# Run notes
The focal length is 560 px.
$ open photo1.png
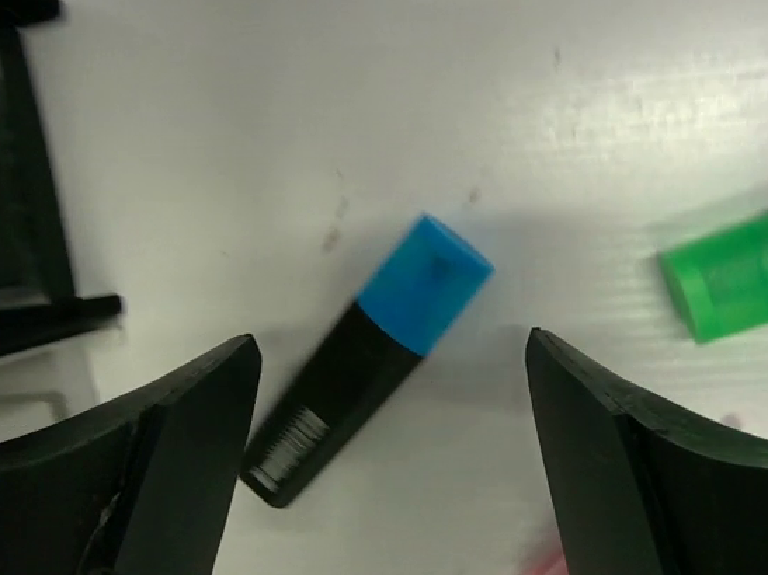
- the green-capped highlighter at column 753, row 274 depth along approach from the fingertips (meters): 0.006
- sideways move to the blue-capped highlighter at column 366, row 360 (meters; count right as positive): -0.008
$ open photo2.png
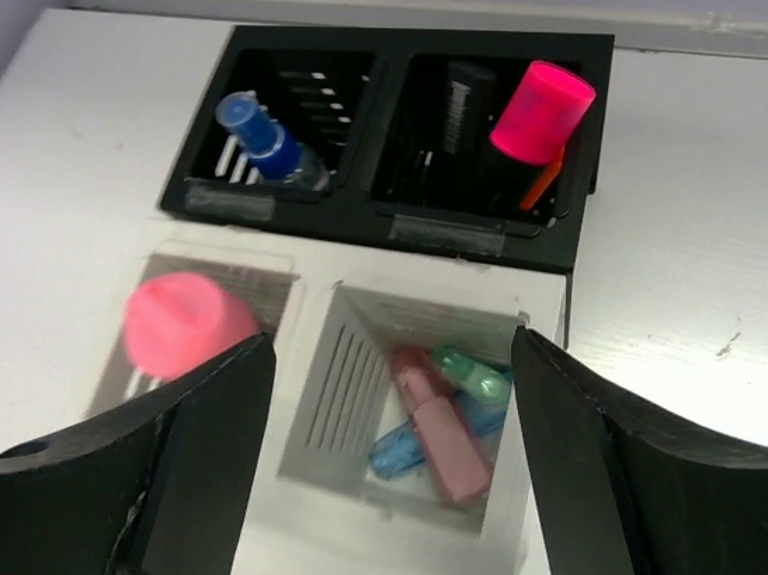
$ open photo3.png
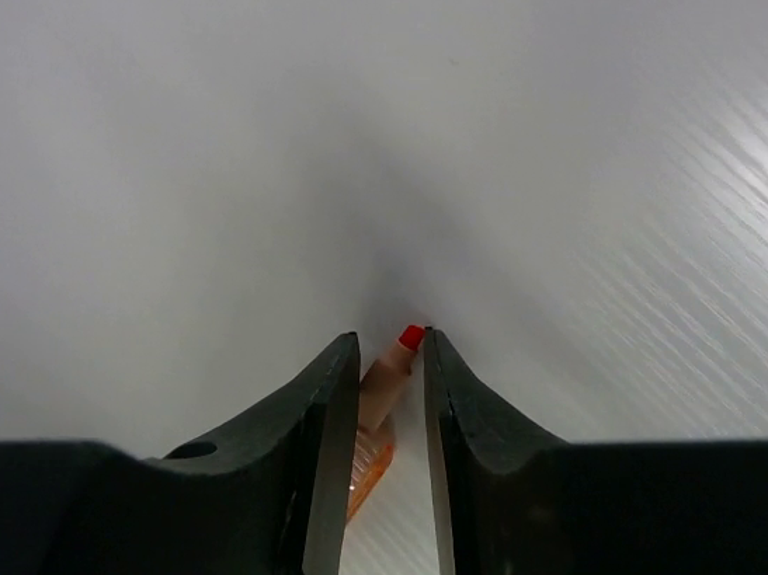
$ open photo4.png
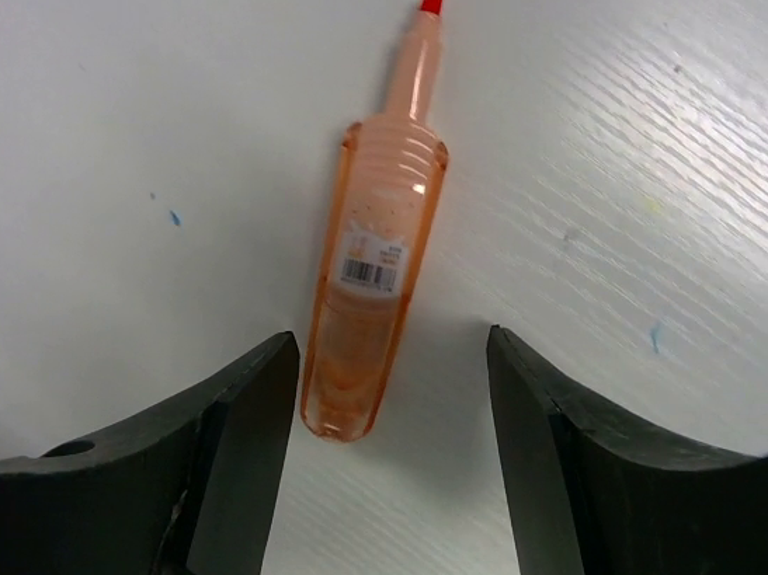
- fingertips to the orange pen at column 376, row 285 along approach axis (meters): 0.007
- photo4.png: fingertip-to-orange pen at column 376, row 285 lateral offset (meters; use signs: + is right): -0.003
